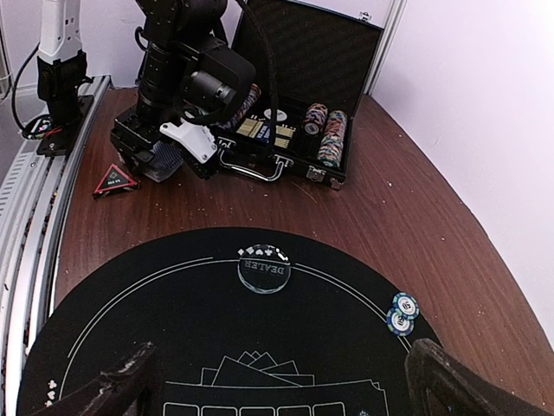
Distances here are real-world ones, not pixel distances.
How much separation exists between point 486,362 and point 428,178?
0.379 meters

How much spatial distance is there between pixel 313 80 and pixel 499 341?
0.590 m

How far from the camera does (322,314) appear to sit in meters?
0.315

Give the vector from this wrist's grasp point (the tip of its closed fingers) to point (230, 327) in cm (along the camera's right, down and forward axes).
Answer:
(-5.3, 7.1, 19.2)

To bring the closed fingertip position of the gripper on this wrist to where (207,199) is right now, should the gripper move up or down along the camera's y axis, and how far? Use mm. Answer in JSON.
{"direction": "up", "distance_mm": 62}

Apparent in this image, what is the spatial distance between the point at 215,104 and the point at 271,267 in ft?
0.628

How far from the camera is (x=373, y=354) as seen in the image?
11.42 inches

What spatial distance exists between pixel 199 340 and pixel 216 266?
9.0 centimetres

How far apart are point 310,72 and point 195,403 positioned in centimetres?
59.6

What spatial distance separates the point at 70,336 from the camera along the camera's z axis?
22.8cm

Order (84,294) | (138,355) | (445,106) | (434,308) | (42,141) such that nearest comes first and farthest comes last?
(138,355), (84,294), (434,308), (42,141), (445,106)

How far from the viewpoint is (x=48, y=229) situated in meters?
0.303

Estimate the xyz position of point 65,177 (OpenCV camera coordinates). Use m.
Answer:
(-0.328, -0.043, 0.364)

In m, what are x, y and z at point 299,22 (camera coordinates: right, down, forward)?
(0.038, -0.378, 0.529)

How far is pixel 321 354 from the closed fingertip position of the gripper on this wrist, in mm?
219

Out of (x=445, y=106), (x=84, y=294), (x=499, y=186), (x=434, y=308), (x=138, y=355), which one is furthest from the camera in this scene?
(x=445, y=106)

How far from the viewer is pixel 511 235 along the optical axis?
436mm

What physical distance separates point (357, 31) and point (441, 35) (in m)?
0.230

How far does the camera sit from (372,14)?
659 millimetres

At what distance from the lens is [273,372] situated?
260 mm

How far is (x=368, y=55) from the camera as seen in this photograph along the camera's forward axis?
20.89 inches

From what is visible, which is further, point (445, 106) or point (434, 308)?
point (445, 106)

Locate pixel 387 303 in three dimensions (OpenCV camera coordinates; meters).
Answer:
(0.133, 0.123, 0.338)

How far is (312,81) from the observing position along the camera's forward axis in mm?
579

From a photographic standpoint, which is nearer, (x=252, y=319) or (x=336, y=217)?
(x=252, y=319)

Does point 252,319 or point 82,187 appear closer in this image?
point 252,319

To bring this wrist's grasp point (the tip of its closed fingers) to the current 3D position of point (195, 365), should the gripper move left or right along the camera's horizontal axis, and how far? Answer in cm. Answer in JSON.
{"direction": "left", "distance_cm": 8.5}
